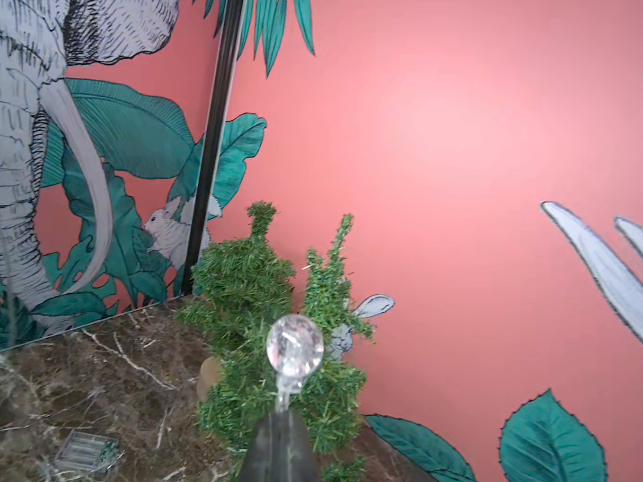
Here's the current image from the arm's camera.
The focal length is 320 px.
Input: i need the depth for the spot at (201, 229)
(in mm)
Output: The spot at (201, 229) sits about 967 mm away.
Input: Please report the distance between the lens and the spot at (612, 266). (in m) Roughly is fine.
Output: It's about 0.58 m away.
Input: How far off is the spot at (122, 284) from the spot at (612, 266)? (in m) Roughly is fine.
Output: Roughly 1.04 m.
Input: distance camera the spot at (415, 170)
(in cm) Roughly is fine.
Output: It's roughly 70 cm from the lens.
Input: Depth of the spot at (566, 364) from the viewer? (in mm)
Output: The depth is 614 mm.
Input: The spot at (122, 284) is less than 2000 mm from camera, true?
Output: yes
